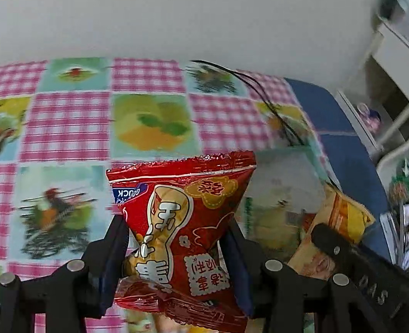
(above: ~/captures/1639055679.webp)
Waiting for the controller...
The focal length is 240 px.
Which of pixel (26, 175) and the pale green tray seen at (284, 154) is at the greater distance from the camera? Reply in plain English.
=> Farther: the pale green tray seen at (284, 154)
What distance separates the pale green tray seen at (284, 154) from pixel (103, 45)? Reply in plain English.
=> About 361 millimeters.
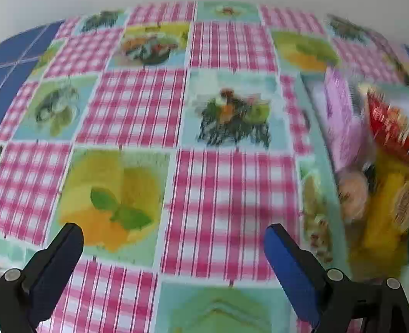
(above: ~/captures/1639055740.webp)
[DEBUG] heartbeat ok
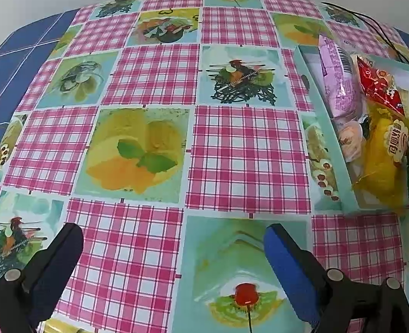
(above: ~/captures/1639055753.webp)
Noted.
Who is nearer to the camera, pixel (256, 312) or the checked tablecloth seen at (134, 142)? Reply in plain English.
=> Looks like pixel (256, 312).
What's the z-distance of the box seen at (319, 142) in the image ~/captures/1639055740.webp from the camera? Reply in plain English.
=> The box seen at (319, 142) in the image ~/captures/1639055740.webp sits about 219 millimeters away.
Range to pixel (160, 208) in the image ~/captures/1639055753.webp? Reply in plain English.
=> Looks like 219 millimeters.
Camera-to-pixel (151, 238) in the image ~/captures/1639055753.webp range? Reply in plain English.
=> Looks like 204 millimeters.
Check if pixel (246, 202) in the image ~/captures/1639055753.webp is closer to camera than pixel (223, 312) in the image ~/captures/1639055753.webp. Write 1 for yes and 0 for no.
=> 0
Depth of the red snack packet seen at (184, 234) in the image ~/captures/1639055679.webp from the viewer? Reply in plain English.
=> The red snack packet seen at (184, 234) in the image ~/captures/1639055679.webp sits about 91 millimeters away.
